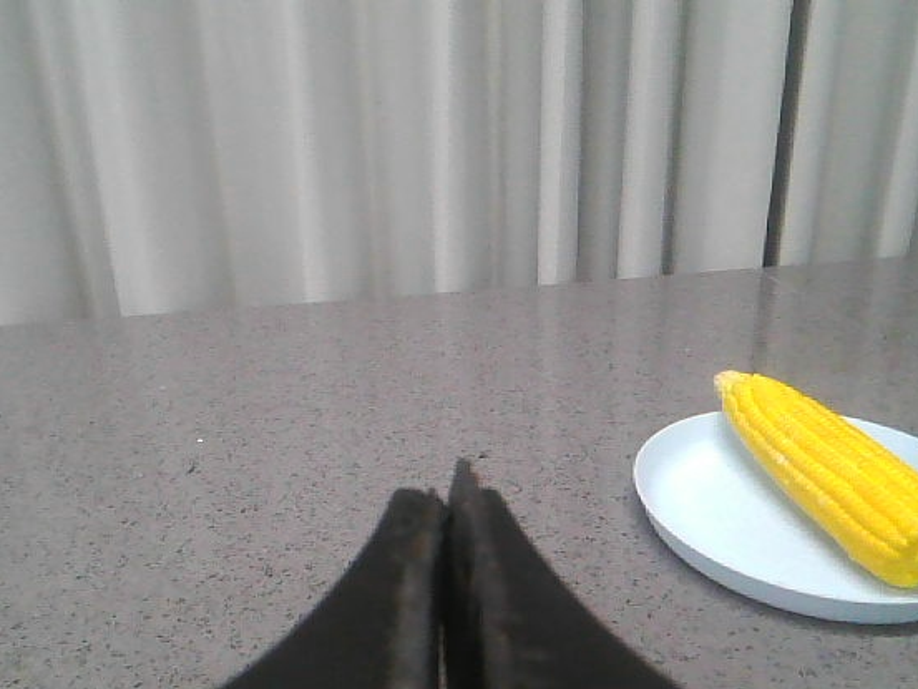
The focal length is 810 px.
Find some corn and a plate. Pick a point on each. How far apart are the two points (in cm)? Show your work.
Corn: at (897, 523), depth: about 36.7 cm
Plate: at (716, 507), depth: about 44.5 cm
Gap across the image: about 5.5 cm
Depth gap = 44.5 - 36.7 = 7.8 cm
Total distance = sqrt(gap across the image^2 + depth gap^2) = sqrt(5.5^2 + 7.8^2) = 9.5 cm
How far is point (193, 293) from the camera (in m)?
0.796
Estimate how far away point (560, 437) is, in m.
0.530
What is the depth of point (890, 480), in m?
0.390
